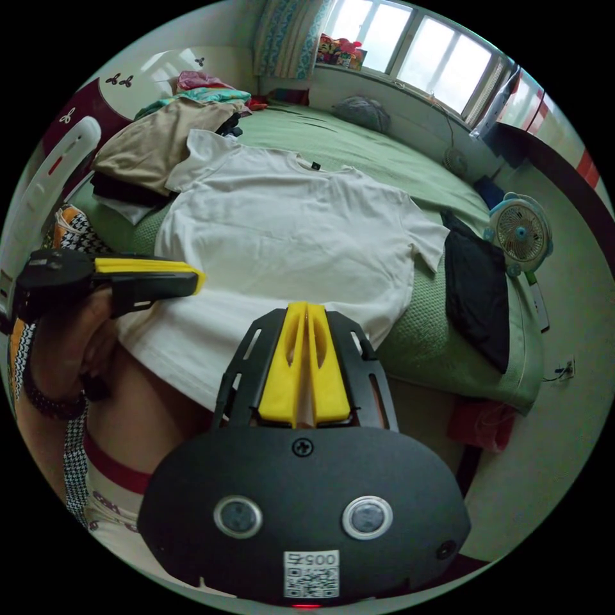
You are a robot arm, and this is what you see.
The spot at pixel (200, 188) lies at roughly 31.8 cm from the camera.
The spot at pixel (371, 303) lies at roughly 27.7 cm from the camera.
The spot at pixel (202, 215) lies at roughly 30.3 cm from the camera.
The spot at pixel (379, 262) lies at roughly 30.3 cm from the camera.
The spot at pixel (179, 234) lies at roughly 27.6 cm from the camera.
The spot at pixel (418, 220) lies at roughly 39.8 cm from the camera.
